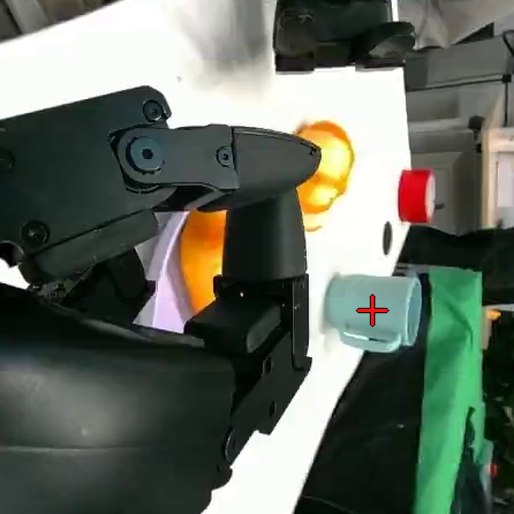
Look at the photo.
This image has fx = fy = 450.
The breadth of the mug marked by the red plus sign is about 11.3 cm.
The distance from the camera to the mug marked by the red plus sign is 49.6 cm.
